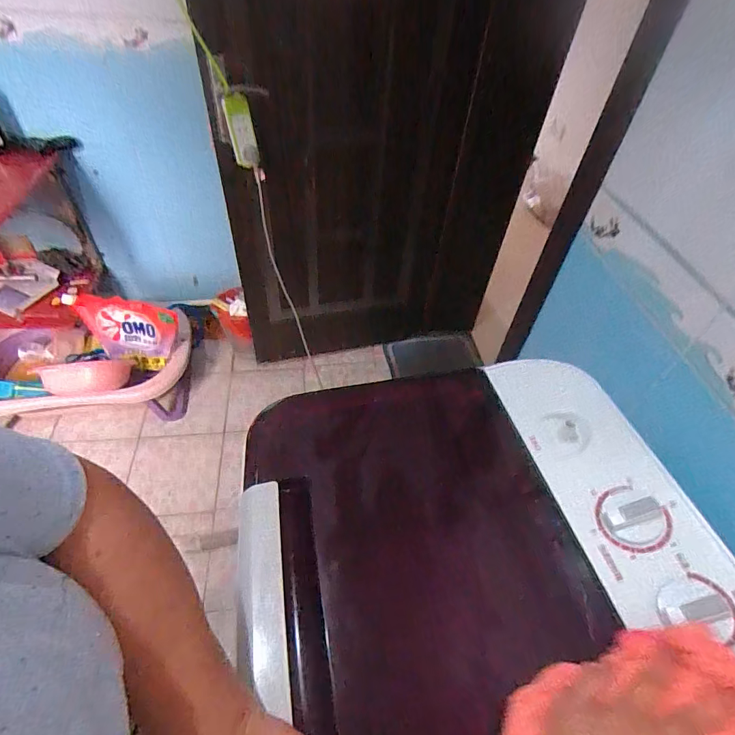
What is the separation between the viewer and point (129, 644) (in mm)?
285

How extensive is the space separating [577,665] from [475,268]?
1486 mm

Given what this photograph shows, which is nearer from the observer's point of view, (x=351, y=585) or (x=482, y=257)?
(x=351, y=585)

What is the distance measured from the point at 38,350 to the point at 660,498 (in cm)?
209.4

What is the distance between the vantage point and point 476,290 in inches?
69.81

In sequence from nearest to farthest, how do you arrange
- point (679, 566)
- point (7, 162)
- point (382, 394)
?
point (679, 566)
point (382, 394)
point (7, 162)

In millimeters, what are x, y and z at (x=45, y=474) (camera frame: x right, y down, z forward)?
(-199, 66, 258)

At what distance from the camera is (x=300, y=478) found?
0.50 m

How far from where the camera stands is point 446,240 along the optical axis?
1.52 metres

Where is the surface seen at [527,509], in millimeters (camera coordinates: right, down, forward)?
(180, 160, 467)

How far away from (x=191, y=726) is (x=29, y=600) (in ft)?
0.52

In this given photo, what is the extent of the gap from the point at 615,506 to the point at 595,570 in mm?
68

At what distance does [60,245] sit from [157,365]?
2.184 feet

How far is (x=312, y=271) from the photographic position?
179.9 cm

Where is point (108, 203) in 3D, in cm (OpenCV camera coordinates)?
(-103.5, -65.6, 169.0)

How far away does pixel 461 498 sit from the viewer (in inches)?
19.26

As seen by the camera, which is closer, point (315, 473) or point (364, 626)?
point (364, 626)

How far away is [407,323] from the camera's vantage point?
71.96 inches

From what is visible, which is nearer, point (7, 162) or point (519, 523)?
point (519, 523)

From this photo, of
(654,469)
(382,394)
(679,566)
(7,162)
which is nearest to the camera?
(679,566)

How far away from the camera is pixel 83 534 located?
0.900 feet

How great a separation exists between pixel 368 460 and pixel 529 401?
0.732ft

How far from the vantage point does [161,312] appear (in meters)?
1.48
